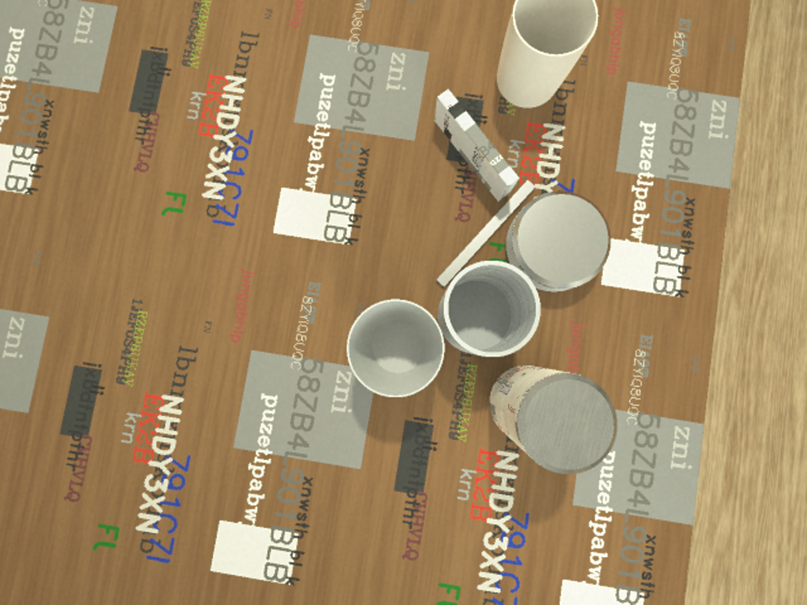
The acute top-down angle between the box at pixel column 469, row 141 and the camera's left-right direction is 53 deg.
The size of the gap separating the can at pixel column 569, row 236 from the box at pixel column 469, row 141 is 2.0 centimeters.
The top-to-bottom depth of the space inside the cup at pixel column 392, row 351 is 8.2 centimeters.
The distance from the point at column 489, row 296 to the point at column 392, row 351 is 10.0 centimeters.
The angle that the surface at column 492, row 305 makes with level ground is 0 deg.
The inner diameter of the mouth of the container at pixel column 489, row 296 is 6.4 centimeters.
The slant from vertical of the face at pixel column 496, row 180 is 1 deg.
